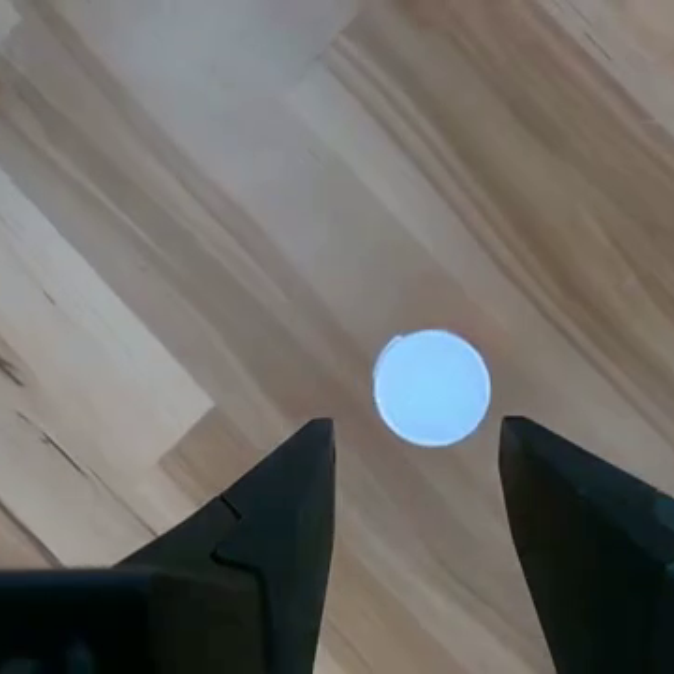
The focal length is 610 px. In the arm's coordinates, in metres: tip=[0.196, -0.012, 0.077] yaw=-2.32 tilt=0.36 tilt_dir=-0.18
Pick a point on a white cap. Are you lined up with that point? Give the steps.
White cap: pixel (429, 367)
Going straight down, the gripper lands at: (441, 413)
Error right in the picture ≈ -0.002 m
Error up in the picture ≈ 0.010 m
Picture right, in the arm's axes = (cos(yaw), sin(yaw)) = (cos(-2.32), sin(-2.32)) = (-0.681, -0.732)
Picture up, in the arm's axes = (-sin(yaw), cos(yaw)) = (0.732, -0.681)
Move = error right × picture right + error up × picture up = -0.002 × (-0.681, -0.732) + 0.010 × (0.732, -0.681) = (0.009, -0.005) m
Target = tip + move = (0.196, -0.012) + (0.009, -0.005) = (0.205, -0.017) m
Distance to move = √(0.009² + (-0.005)²) = 0.010 m
Lined up (within 0.02 m)? 0.010 < 0.02, so yes
